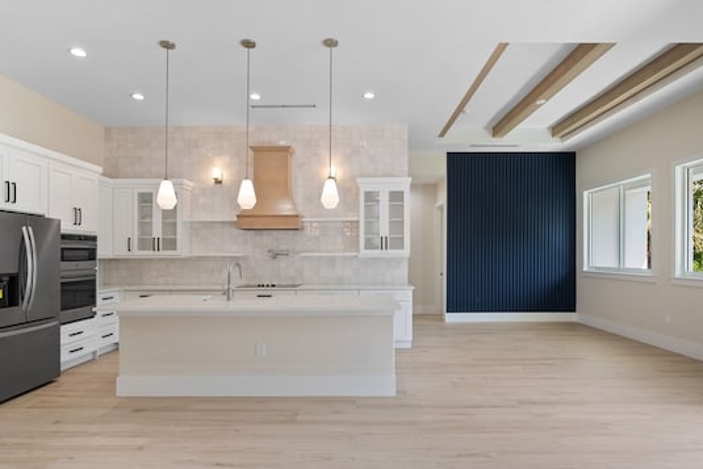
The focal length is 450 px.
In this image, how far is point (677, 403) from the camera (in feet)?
11.4

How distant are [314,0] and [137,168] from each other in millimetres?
4068

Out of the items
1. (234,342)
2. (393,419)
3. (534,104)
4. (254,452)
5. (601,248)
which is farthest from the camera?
(601,248)

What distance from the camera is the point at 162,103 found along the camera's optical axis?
5290mm

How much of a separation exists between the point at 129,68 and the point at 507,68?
3772 millimetres

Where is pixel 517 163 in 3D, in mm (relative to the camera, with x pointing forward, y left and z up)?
(7744, -2844, 1211)

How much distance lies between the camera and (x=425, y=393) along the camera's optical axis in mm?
3763

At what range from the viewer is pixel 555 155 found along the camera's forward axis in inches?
303

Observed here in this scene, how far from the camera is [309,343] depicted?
3.78 meters

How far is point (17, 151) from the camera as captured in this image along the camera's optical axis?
13.1 feet

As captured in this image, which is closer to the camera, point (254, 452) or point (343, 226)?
point (254, 452)

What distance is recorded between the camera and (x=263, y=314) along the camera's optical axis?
3.75 metres

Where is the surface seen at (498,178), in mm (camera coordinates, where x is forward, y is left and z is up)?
(7770, -2538, 966)

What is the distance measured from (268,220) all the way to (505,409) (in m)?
3.58

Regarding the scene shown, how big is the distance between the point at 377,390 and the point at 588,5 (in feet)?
10.8

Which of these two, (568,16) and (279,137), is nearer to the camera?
(568,16)

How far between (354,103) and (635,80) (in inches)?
119

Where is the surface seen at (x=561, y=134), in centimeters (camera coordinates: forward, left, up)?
(690, -322, 152)

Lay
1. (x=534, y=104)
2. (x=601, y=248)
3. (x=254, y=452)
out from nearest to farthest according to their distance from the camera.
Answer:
1. (x=254, y=452)
2. (x=534, y=104)
3. (x=601, y=248)

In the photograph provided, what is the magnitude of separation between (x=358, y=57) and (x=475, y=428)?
3.18 metres

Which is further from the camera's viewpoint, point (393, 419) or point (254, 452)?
point (393, 419)

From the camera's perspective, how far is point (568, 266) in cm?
762

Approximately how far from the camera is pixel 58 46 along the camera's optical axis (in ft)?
12.8
